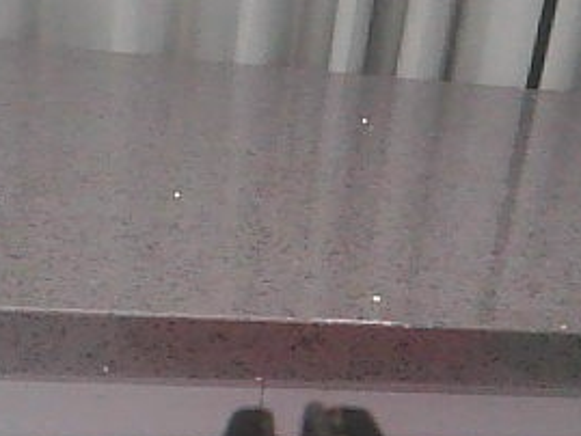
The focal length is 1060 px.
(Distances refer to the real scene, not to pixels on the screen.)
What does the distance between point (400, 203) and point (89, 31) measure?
52.5 centimetres

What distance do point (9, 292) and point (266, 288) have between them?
146mm

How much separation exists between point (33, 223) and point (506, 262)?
12.27 inches

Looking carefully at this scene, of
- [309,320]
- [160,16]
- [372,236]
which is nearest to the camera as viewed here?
[309,320]

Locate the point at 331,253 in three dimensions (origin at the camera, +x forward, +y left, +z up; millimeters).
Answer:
(686, -27, -23)

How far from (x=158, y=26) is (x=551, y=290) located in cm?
65.9

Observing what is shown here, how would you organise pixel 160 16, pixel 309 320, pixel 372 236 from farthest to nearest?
1. pixel 160 16
2. pixel 372 236
3. pixel 309 320

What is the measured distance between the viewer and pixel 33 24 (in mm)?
1183

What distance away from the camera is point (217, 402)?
60.4 centimetres

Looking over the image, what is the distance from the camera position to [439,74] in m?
1.26

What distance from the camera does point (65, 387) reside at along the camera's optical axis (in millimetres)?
587

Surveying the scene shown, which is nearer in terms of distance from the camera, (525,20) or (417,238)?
(417,238)

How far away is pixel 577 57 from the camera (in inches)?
49.80

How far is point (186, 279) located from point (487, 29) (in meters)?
0.72

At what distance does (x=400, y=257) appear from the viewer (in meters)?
0.69

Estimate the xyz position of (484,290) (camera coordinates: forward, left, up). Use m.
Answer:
(0.656, -0.121, -0.045)

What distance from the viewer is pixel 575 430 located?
650 mm

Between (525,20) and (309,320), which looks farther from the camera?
(525,20)

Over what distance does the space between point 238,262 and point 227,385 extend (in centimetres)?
8.9

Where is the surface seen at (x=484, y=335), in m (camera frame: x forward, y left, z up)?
(0.605, -0.112, -0.068)

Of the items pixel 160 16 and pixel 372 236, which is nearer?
pixel 372 236

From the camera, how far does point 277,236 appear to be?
0.70m

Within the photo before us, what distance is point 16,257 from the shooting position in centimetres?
62.5
